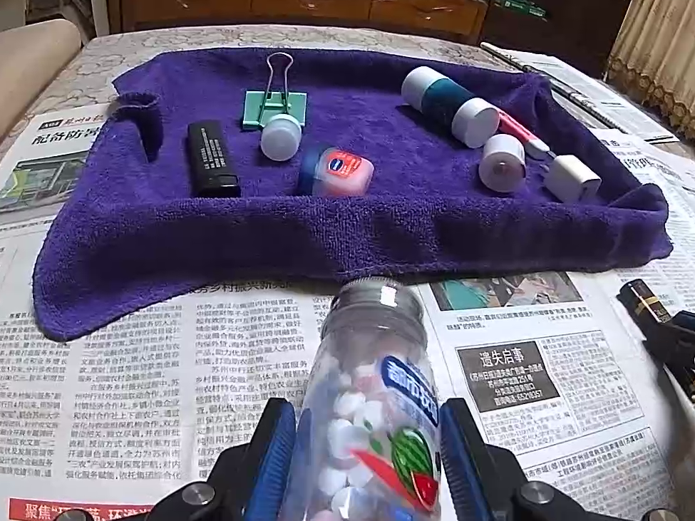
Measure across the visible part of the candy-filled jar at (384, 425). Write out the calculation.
Actual size ≈ 3.2 cm
Edges: (299, 421), (438, 428)
Apparent size = √((438 - 299)² + (428 - 421)²) = 139 px
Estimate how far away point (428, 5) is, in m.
1.799
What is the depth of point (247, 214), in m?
0.165
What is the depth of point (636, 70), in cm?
213.5
